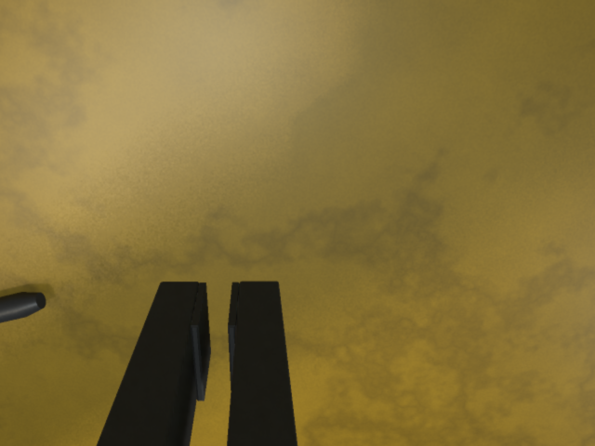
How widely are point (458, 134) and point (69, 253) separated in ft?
0.440

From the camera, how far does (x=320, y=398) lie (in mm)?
208

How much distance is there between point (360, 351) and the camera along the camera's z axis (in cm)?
19.8

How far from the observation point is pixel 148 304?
0.610ft

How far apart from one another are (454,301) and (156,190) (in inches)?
4.37

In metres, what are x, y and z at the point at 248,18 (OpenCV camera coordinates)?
(-0.014, -0.057, 0.143)

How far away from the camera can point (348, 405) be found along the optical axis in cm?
21.1

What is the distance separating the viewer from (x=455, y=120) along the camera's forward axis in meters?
0.159

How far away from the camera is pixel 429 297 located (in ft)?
0.616

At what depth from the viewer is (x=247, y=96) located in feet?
0.502

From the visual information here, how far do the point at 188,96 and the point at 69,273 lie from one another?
7.9 cm

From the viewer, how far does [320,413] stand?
21.2 centimetres

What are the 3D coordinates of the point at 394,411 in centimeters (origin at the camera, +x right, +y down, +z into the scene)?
(3.9, 7.6, 21.2)

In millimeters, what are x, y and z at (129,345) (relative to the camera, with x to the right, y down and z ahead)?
(-64, 47, 194)

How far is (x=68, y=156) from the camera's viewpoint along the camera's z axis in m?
0.160

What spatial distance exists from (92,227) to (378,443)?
0.481ft

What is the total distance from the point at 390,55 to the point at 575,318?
0.388 feet
